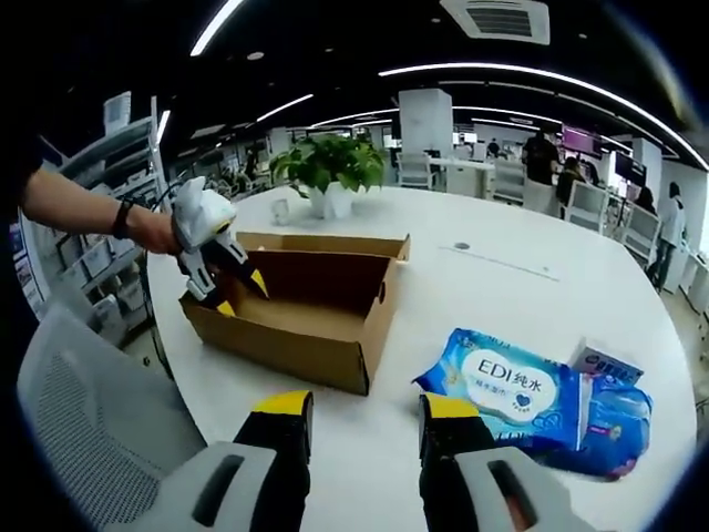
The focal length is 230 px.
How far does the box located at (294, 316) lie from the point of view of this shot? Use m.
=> 0.353 m
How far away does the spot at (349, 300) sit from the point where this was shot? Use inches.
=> 14.4 in
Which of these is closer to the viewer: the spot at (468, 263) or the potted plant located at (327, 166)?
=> The spot at (468, 263)
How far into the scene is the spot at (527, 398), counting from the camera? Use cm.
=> 16.3 cm
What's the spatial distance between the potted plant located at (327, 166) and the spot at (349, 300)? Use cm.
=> 47.1 cm
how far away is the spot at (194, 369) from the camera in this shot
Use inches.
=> 10.5 in
